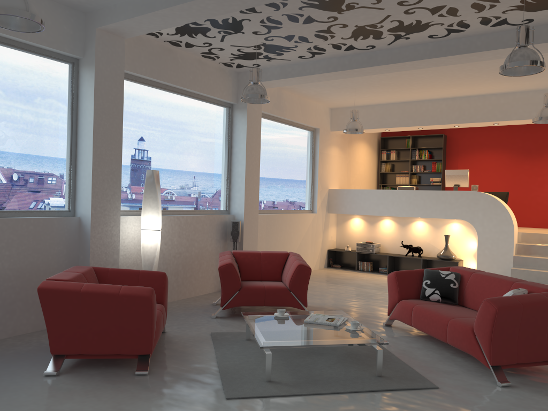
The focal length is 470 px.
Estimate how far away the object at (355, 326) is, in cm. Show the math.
Edge pixels: (345, 326), (364, 328)
Actual size ~ 17.5 cm
Apparent size = sqrt((364 - 345)**2 + (328 - 326)**2) = 19 px
Depth = focal length * actual size / apparent size = 470 * 17.5 / 19 = 432.9 cm
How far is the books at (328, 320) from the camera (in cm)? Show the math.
Edge pixels: (306, 317), (344, 322)
Actual size ~ 37.2 cm
Apparent size = sqrt((344 - 306)**2 + (322 - 317)**2) = 38 px
Depth = focal length * actual size / apparent size = 470 * 37.2 / 38 = 460.1 cm
